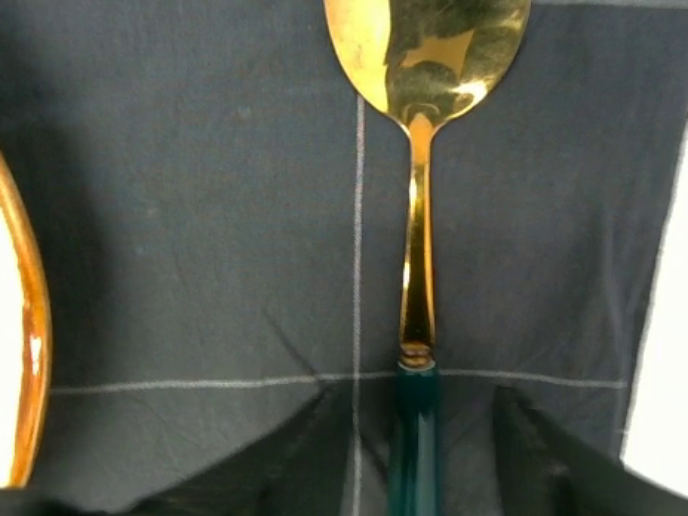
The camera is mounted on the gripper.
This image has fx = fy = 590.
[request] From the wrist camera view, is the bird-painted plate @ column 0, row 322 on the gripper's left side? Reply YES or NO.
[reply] YES.
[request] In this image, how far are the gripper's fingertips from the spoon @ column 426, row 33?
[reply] 3.3 in in a straight line.
